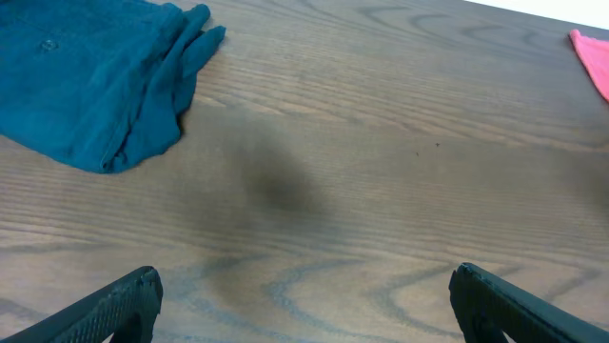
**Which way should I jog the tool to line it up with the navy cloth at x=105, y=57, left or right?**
left

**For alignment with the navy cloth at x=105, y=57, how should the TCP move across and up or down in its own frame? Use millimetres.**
left 234, up 35

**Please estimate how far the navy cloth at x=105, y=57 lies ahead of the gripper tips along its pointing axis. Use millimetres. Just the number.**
306

